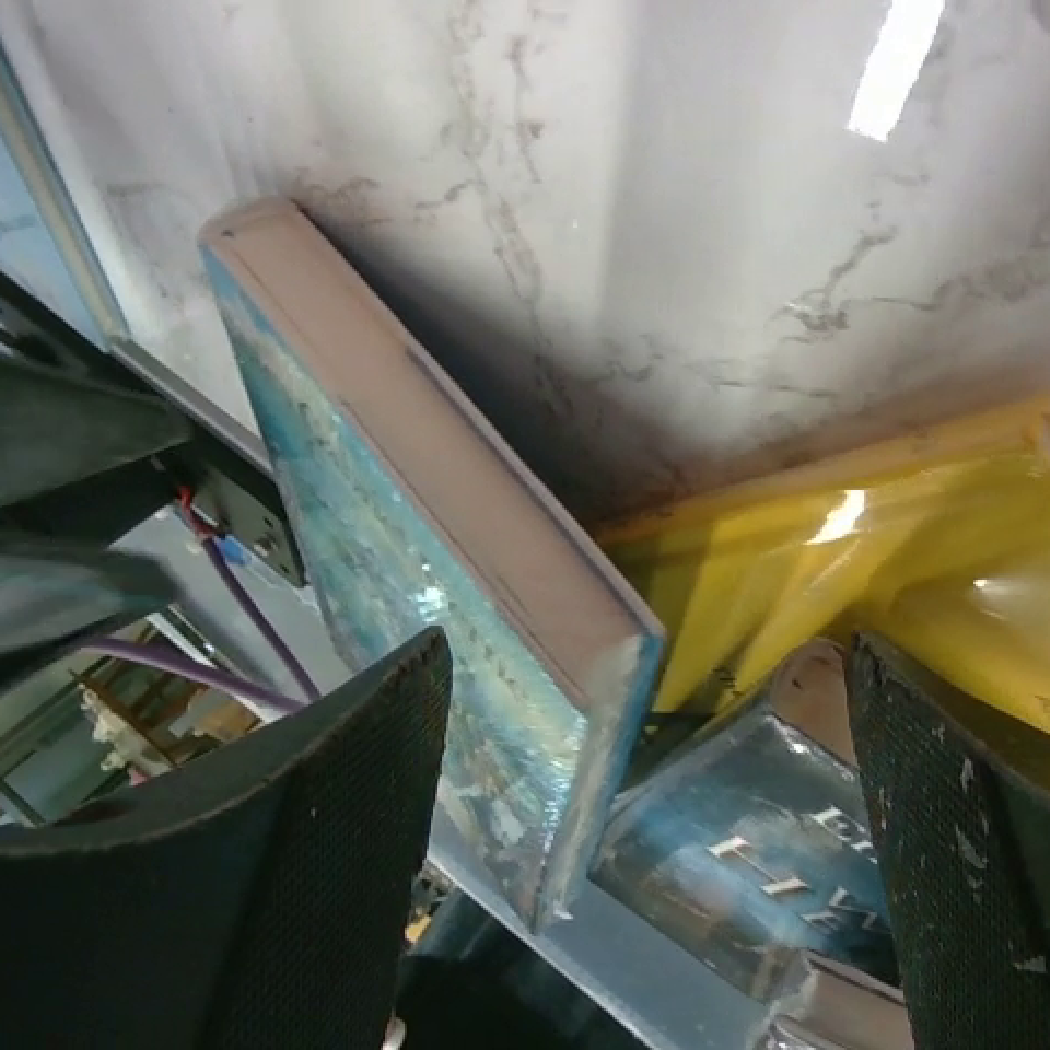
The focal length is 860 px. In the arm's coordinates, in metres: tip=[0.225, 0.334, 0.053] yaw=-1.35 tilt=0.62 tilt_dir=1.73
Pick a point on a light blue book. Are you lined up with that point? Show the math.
Light blue book: at (427, 526)
Spot straight below the gripper: (740, 532)
Error right in the image ≈ -0.047 m
Error up in the image ≈ 0.004 m
Image right, in the arm's axes = (cos(yaw), sin(yaw)) = (cos(-1.35), sin(-1.35)) = (0.219, -0.976)
Image up, in the arm's axes = (-sin(yaw), cos(yaw)) = (0.976, 0.219)
Move = error right × image right + error up × image up = -0.047 × (0.219, -0.976) + 0.004 × (0.976, 0.219) = (-0.006, 0.047) m
Target = tip + move = (0.225, 0.334) + (-0.006, 0.047) = (0.219, 0.381) m
Distance to move = √((-0.006)² + 0.047²) = 0.047 m
Lined up (within 0.02 m)? 0.047 ≥ 0.02, so no
